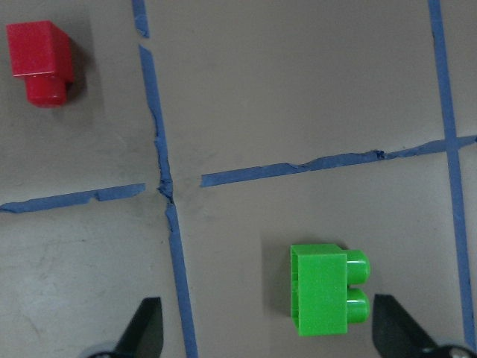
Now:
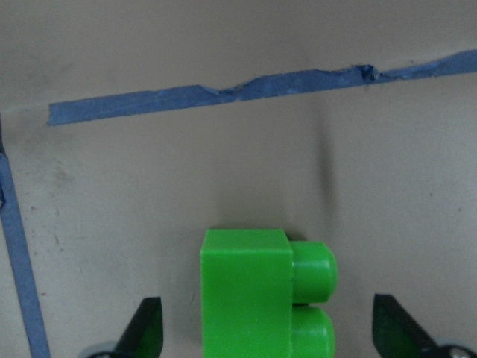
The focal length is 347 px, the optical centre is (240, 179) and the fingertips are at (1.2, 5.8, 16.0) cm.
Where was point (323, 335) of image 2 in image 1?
[363, 303]
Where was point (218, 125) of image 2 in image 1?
[297, 184]
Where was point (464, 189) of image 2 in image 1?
[437, 217]
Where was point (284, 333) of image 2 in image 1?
[343, 301]
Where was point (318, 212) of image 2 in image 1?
[355, 232]
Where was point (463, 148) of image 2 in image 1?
[435, 194]
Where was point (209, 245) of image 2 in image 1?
[300, 252]
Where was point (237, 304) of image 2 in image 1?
[318, 285]
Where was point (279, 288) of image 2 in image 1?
[340, 276]
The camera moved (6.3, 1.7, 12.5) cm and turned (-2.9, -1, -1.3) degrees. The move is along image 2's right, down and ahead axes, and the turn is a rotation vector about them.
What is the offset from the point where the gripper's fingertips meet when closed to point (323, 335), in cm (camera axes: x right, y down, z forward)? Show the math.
In image 1: (363, 303)
Lens distortion: small
Corrected for the turn = (363, 303) rotated by (2.9, 1, 1.3) degrees = (365, 287)
Shift in y = 287 - 335 = -48 px
Pixels from centre = 287 - 179 = 108 px
Depth = (focal length * move down - pixels from centre * move ahead) / shift = (347 * 1.7 - 108 * 12.5) / (-48) = (589.9 - 1350) / (-48) = -760.1 / (-48) = 15.8 cm
Right of the camera = (x - centre x) * depth / focal length = (323 - 240) * 15.8 / 347 = 3.8 cm
Down from the camera = (y - centre y) * depth / focal length = (335 - 179) * 15.8 / 347 = 7.1 cm
Offset = (right, down, depth) - fingertips = (3.8, 7.1, 15.8) - (1.2, 5.8, 16.0) = (2.6, 1.3, -0.2) cm
Would the fingertips close on that exact spot? maybe
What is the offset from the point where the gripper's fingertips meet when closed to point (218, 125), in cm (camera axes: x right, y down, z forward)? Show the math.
In image 1: (297, 184)
Lens distortion: small
Corrected for the turn = (297, 184) rotated by (2.9, 1, 1.3) degrees = (303, 168)
Shift in x = 303 - 218 = 85 px
Pixels from centre = 303 - 240 = 63 px
Depth = (focal length * move right - pixels from centre * move ahead) / shift = (347 * 6.3 - 63 * 12.5) / 85 = (2186.1 - 787.5) / 85 = 1398.6 / 85 = 16.5 cm
Right of the camera = (x - centre x) * depth / focal length = (218 - 240) * 16.5 / 347 = -1.0 cm
Down from the camera = (y - centre y) * depth / focal length = (125 - 179) * 16.5 / 347 = -2.6 cm
Offset = (right, down, depth) - fingertips = (-1.0, -2.6, 16.5) - (1.2, 5.8, 16.0) = (-2.2, -8.4, 0.5) cm
Would the fingertips close on that exact spot? no
